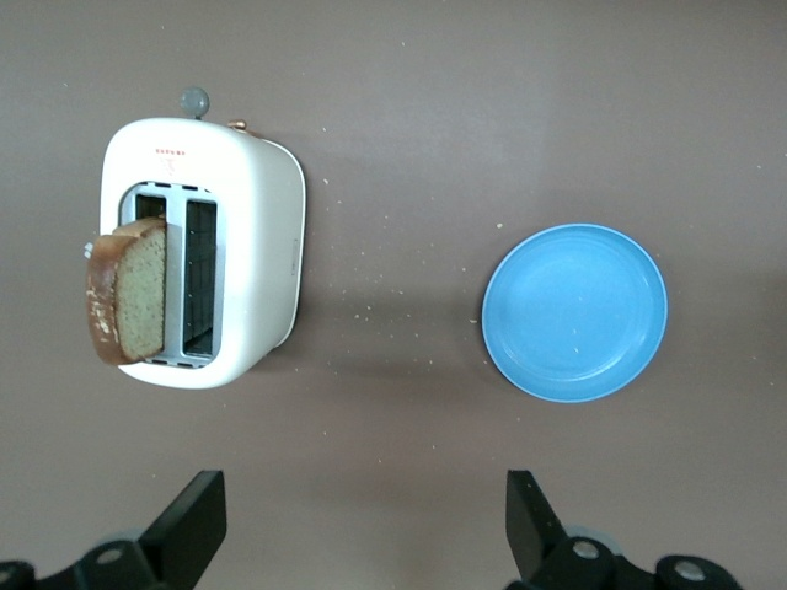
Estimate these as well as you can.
The white toaster stays where it is. Does the blue plate @ (x=576, y=311) need to be moved left or right to reach it?
Left
As seen in this image, should the gripper go down or up to get clear of the blue plate @ (x=576, y=311)?
Down
